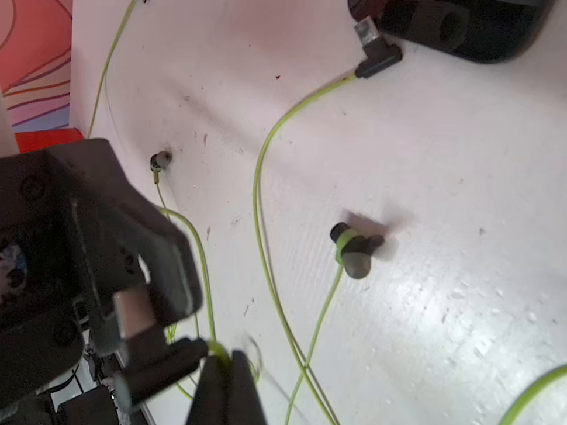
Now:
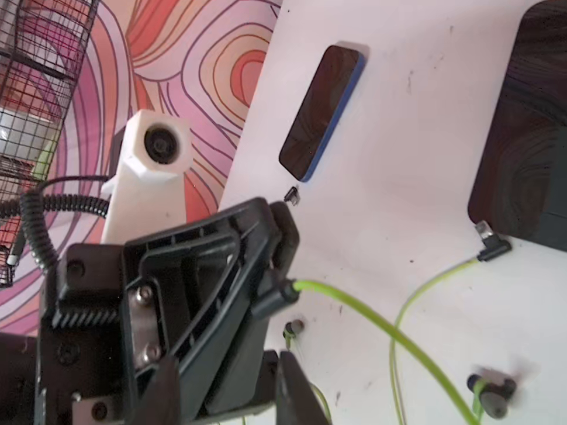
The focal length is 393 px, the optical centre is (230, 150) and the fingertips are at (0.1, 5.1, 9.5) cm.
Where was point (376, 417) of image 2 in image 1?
[242, 254]
